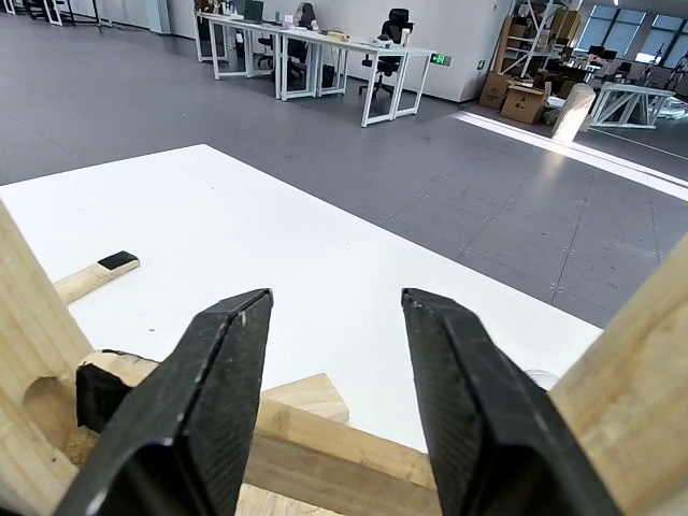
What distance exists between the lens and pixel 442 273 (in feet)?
1.31

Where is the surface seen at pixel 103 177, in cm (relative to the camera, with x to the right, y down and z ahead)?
(-35.3, -15.2, 49.0)

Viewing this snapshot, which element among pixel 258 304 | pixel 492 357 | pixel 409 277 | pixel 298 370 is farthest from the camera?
pixel 409 277

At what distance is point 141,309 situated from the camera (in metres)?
0.31

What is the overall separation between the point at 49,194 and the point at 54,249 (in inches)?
5.75

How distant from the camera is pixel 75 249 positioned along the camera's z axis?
14.12 inches

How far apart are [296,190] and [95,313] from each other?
1.072 ft

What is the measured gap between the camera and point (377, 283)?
374 mm

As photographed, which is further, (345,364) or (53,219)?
(53,219)

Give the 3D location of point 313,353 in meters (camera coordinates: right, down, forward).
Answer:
(-0.023, 0.065, 0.287)

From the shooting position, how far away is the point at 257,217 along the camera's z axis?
45.8 cm

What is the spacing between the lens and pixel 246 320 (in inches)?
2.97

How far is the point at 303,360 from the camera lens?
27.9cm

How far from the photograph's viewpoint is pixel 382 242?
17.29 inches

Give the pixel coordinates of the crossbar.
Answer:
(323, 452)

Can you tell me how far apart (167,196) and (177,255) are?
15.0 cm

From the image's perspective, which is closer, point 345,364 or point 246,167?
point 345,364

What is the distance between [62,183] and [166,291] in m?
0.30
